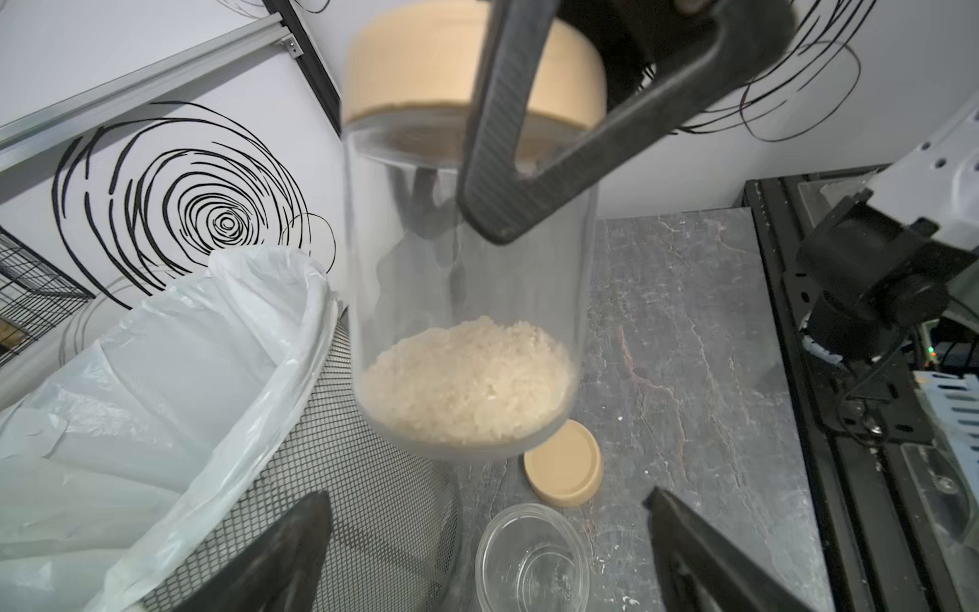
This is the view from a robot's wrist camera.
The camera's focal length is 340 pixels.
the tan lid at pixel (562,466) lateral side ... Right.
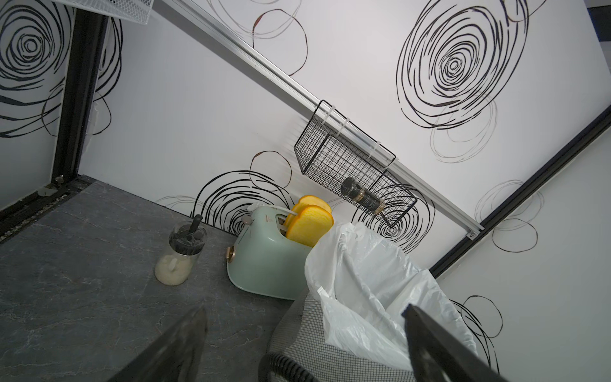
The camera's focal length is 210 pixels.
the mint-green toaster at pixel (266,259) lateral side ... Left.
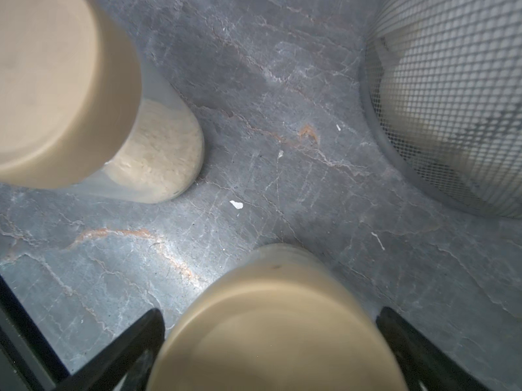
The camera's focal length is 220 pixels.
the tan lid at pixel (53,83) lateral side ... Left.
